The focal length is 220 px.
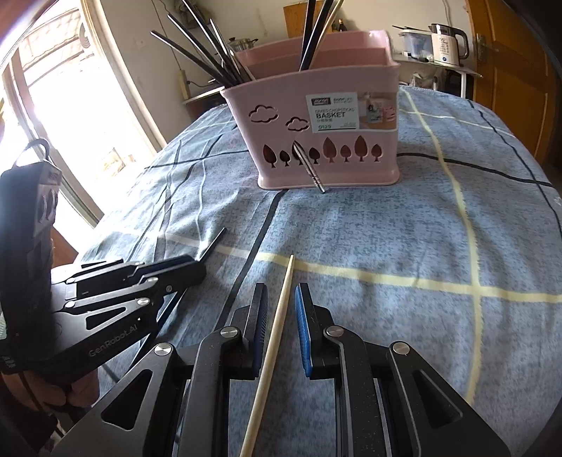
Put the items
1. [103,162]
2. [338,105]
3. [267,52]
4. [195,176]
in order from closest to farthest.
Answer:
[338,105], [267,52], [195,176], [103,162]

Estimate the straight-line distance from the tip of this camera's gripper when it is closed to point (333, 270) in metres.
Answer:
0.039

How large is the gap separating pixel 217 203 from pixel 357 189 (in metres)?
0.140

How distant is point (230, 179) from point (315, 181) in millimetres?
107

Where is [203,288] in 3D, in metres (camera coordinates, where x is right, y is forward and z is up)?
(-0.060, 0.159, -0.041)

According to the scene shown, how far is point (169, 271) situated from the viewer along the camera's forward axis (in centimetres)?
13.7

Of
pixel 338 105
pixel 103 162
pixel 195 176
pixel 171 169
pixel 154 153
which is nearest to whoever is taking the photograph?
pixel 338 105

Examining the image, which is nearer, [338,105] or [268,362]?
[268,362]

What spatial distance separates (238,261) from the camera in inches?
6.60

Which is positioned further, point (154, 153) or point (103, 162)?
point (103, 162)

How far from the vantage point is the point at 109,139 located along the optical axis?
8.336 ft

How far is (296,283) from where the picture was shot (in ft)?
0.468

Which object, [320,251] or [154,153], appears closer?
[320,251]

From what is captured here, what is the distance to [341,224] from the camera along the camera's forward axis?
0.163 metres

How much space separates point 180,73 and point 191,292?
5.189 feet

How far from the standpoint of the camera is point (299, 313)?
10.2cm

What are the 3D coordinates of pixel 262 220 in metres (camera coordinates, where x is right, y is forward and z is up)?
(-0.015, 0.188, 0.013)

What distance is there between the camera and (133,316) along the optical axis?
8.6cm

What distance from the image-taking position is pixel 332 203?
0.178 metres

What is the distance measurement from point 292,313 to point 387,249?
7.8cm

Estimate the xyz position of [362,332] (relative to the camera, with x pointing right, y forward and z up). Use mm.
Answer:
(48, 110, -55)

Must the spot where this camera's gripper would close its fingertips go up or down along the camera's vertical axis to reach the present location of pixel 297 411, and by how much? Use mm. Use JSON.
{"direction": "down", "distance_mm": 60}

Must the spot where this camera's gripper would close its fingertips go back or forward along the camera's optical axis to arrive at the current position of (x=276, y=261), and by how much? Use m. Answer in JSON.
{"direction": "forward", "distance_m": 0.027}

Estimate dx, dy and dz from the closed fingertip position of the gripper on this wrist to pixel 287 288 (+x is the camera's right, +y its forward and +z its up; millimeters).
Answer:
(4, 10, 2)

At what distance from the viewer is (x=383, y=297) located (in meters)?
0.118

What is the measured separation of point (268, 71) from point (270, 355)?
0.738 feet
